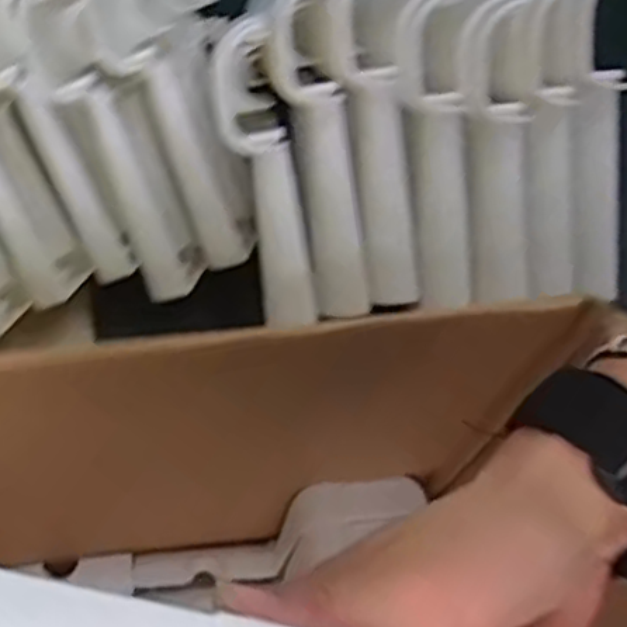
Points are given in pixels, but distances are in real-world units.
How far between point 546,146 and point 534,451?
26.1 centimetres

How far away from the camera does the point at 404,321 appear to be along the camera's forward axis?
399 millimetres

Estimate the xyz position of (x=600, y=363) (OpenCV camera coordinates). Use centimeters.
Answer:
(8.8, 1.5, 28.4)

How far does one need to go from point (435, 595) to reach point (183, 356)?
180 mm

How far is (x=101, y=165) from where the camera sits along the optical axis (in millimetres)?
470

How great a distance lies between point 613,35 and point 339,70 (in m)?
0.54

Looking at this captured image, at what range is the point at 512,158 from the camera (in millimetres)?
473

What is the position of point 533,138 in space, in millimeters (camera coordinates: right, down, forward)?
(115, -93, 472)

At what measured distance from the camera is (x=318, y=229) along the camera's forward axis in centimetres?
48.4

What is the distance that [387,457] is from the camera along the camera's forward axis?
595mm

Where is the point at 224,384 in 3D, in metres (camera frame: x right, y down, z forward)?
(-0.042, 0.033, 0.421)

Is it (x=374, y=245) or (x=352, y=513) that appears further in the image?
(x=352, y=513)

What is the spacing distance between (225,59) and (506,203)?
168mm

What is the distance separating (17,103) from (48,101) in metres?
0.03

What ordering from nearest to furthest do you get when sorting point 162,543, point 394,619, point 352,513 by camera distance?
point 394,619 < point 352,513 < point 162,543

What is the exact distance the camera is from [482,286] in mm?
492

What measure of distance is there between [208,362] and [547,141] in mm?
221

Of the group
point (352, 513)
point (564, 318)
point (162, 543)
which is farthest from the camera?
point (162, 543)

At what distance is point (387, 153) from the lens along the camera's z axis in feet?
1.57

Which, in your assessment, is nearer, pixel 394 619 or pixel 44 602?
pixel 44 602

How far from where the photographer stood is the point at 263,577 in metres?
0.71

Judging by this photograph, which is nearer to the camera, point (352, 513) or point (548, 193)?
point (548, 193)

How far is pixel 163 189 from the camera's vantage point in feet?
1.63
